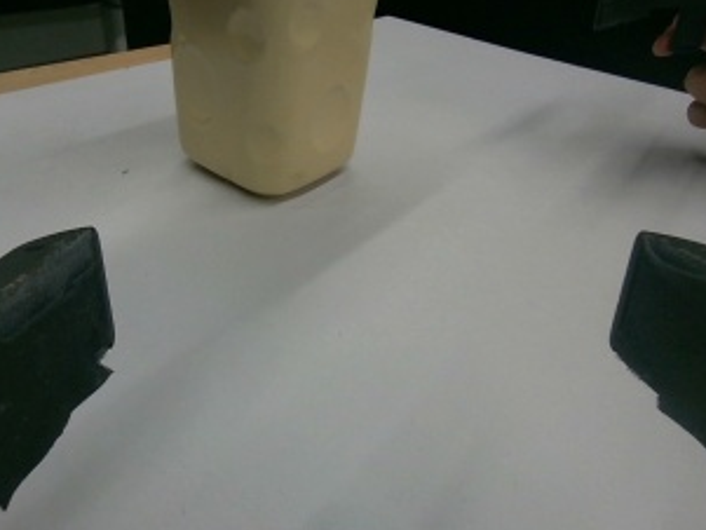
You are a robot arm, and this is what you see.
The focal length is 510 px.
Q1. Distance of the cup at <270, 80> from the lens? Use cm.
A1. roughly 22.5 centimeters

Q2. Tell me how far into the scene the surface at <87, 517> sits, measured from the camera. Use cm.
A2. roughly 13.1 centimeters

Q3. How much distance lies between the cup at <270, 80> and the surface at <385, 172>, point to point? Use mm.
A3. roughly 110 millimeters

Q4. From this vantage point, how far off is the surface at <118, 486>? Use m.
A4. roughly 0.139 meters

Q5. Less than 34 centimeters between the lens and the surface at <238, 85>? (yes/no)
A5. yes

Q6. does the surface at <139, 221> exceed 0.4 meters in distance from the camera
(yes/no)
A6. no

